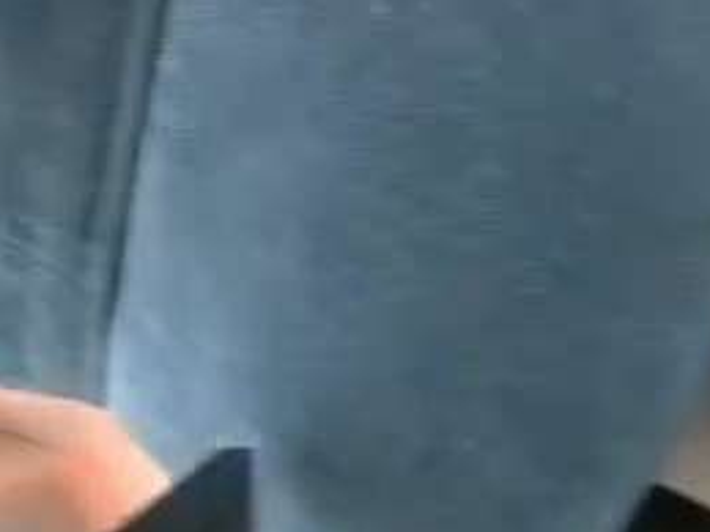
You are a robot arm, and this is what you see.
Operator: Is the surface at (x=23, y=426) nearer than 19 centimetres to the camera or not? Write 1 for yes and 0 for no.
Robot: 0
Operator: I'd like to know the distance between the surface at (x=300, y=418) and the surface at (x=623, y=237).
Robot: The distance is about 4.3 centimetres.
Operator: What's the camera's distance to the surface at (x=209, y=319)?
Robot: Approximately 11.0 centimetres.
Operator: Given the surface at (x=634, y=527) and the surface at (x=17, y=303), return the one farther from the camera.
Robot: The surface at (x=17, y=303) is more distant.
Operator: Give me the range from the camera to the surface at (x=623, y=237).
Robot: 8.5 centimetres.
Operator: Depth reading at the surface at (x=215, y=119)?
Robot: The depth is 10.6 centimetres.
Operator: Report the point-to-point distance between the surface at (x=23, y=426) and the surface at (x=215, y=119).
Robot: 21.7 centimetres
Operator: For this image, determine the depth of the surface at (x=300, y=418).
Robot: I'd estimate 10.4 centimetres.
